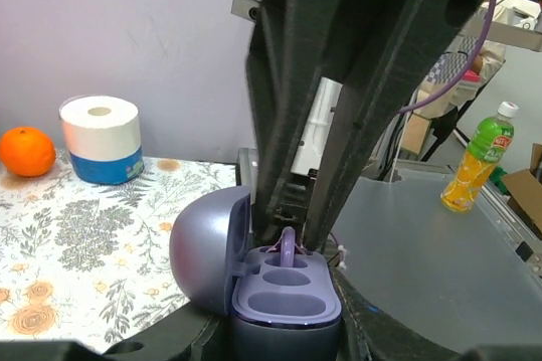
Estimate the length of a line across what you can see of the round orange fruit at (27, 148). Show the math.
True size: about 7.5 cm
Opposite edges: (27, 127), (27, 176)
Size in pixels = 176 - 127 = 49 px
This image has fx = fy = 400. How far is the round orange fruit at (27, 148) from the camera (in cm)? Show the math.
Distance from the camera = focal length * true size / size in pixels = 400 * 7.5 / 49 = 61.2 cm
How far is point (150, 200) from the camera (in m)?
0.64
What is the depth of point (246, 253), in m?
0.12
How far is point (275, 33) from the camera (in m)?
0.13
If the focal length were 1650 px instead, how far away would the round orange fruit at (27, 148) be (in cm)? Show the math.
Distance from the camera = focal length * true size / size in pixels = 1650 * 7.5 / 49 = 252.6 cm
